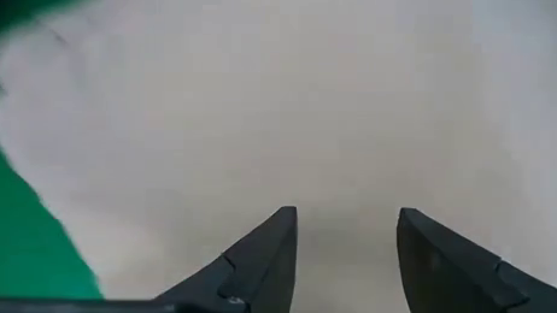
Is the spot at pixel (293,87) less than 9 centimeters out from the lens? No.
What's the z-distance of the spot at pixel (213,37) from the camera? Around 20.8 centimeters.
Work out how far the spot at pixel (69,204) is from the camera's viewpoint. Around 19.4 centimeters.
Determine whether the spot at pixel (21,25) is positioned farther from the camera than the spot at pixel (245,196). Yes.
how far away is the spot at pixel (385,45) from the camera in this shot Around 19.8 centimeters.
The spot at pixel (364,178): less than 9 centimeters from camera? No.
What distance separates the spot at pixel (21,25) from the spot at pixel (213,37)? Around 11.4 centimeters.
